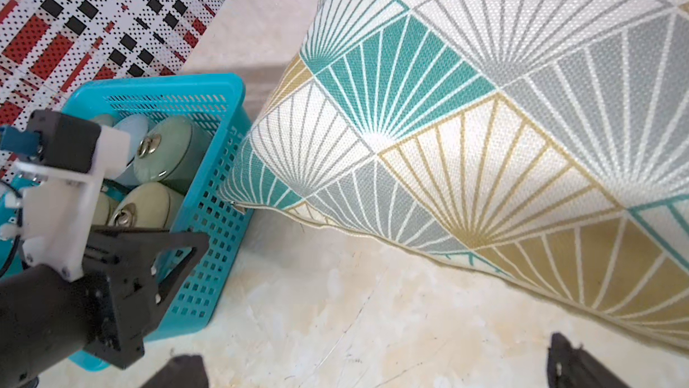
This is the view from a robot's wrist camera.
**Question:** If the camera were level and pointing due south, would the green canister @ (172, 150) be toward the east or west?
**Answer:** east

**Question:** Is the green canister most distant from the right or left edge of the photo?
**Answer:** right

